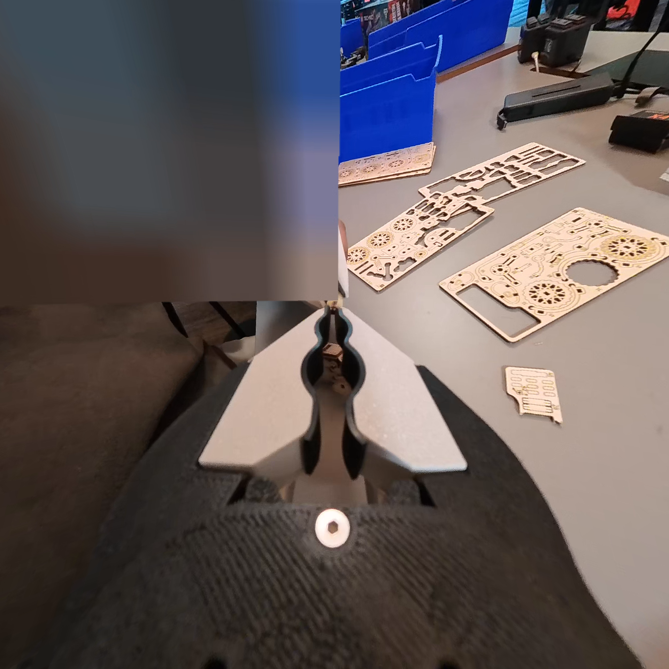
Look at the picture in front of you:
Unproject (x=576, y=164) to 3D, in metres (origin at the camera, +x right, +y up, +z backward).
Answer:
(0.282, 0.198, -0.327)

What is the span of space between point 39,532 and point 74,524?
0.01 meters

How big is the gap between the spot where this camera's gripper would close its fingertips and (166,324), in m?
0.20

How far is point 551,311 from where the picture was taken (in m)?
0.22

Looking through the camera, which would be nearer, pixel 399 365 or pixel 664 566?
pixel 399 365

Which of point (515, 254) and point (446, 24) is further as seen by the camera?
point (446, 24)

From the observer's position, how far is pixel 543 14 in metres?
0.56

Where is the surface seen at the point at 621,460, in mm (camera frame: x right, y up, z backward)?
(160, -70, -157)

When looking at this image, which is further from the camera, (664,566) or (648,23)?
(648,23)

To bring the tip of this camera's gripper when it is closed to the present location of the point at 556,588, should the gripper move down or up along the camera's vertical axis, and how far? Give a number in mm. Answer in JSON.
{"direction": "down", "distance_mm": 56}

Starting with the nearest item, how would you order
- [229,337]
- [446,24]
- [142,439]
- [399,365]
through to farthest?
[399,365]
[142,439]
[446,24]
[229,337]

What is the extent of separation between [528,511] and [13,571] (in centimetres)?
20.8

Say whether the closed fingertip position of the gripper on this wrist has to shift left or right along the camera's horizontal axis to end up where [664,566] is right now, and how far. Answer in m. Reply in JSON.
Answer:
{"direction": "right", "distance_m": 0.152}

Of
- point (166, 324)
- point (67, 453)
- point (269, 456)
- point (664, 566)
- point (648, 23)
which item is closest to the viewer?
point (269, 456)

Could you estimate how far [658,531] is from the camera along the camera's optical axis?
13.6 cm

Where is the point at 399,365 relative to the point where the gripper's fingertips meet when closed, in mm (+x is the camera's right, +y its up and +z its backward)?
(22, -25, 59)

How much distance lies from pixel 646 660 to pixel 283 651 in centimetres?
18.1

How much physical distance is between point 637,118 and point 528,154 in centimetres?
9.7

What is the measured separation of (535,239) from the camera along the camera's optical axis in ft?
0.90

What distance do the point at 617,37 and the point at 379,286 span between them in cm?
73.8

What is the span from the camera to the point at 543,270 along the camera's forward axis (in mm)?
249

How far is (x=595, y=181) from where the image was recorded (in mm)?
303

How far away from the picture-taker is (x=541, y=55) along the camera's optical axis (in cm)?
55.3

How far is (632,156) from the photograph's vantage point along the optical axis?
311 mm

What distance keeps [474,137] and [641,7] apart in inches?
93.70

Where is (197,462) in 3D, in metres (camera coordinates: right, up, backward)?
(-0.031, -0.029, -0.064)

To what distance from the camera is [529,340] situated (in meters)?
0.21
